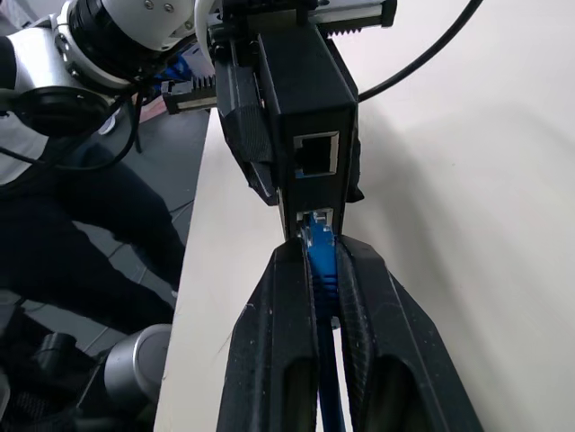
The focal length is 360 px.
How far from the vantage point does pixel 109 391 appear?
14.84 inches

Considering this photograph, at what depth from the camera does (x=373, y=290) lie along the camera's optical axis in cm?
6.9

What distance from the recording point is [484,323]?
0.16 m

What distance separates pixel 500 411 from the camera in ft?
0.46

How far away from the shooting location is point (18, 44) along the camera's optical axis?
24.3 cm

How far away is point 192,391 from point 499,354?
6.08 inches

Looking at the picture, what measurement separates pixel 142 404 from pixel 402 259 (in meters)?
0.33

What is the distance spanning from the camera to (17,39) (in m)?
0.24

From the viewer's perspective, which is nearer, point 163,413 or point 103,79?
point 163,413

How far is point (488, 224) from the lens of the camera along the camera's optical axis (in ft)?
0.64

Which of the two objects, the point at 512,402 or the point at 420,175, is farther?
the point at 420,175

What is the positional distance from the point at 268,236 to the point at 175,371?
0.333 feet

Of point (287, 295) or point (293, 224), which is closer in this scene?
point (287, 295)

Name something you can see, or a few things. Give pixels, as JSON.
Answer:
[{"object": "cable", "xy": [321, 253]}]

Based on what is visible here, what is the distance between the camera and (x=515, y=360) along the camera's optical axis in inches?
5.91

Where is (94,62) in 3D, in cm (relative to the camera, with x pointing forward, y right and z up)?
(23.5, -12.6, 10.2)

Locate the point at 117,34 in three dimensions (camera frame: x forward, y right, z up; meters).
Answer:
(0.222, -0.105, 0.114)

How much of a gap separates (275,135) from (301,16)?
5.3cm
